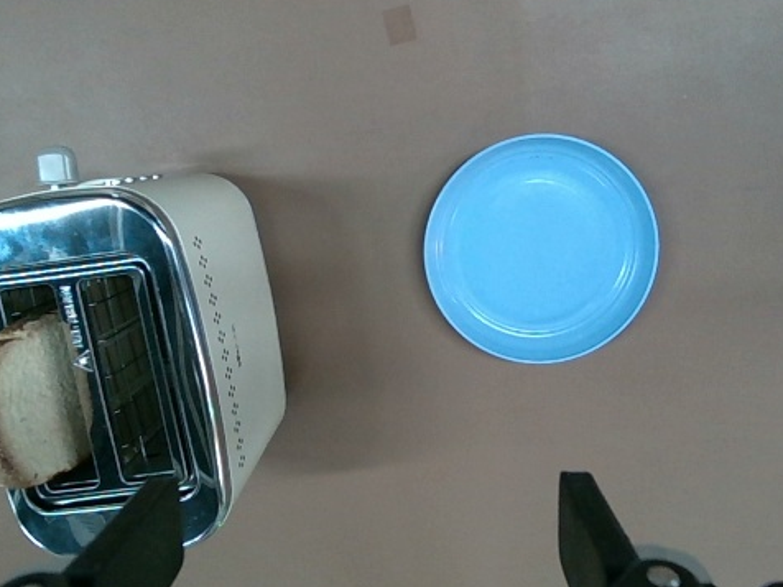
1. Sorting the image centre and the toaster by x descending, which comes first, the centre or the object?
The centre.
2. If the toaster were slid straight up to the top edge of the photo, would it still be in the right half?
No.
